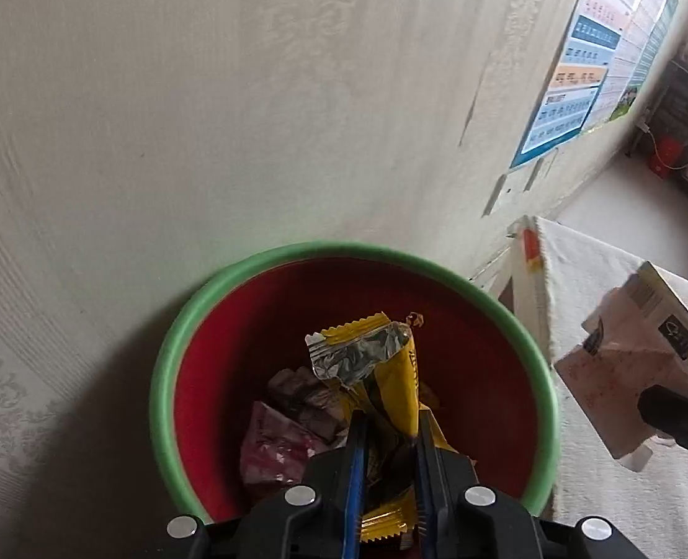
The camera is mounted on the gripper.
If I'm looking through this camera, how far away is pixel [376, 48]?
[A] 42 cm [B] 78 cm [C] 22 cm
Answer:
C
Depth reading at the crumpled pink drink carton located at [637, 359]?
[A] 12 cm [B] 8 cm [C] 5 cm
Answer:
A
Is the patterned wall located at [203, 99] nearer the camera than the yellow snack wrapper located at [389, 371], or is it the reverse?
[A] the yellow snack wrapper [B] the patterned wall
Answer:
A
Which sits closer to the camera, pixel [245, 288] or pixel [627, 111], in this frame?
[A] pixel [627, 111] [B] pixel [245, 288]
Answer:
B
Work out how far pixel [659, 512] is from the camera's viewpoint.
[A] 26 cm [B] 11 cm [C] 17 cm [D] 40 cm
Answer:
C
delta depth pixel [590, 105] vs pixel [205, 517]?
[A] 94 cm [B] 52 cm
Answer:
B
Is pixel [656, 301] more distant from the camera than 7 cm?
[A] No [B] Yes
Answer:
B
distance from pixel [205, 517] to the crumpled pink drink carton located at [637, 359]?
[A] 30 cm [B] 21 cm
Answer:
B
